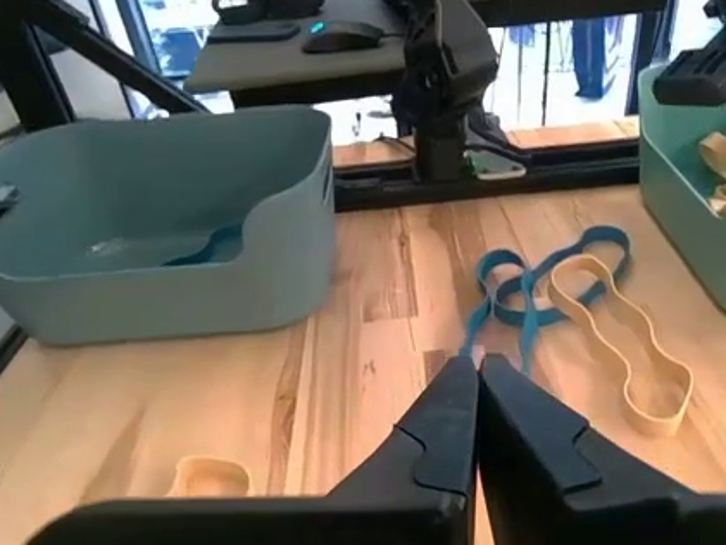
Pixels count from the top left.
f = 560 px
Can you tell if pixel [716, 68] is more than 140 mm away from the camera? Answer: Yep.
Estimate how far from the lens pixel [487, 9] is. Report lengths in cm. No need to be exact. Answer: 79 cm.
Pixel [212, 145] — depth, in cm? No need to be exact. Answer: 53 cm.
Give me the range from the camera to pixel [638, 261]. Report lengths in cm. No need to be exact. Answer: 45 cm.
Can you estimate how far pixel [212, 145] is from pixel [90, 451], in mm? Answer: 278 mm.
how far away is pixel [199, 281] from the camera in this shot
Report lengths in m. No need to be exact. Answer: 0.40 m.
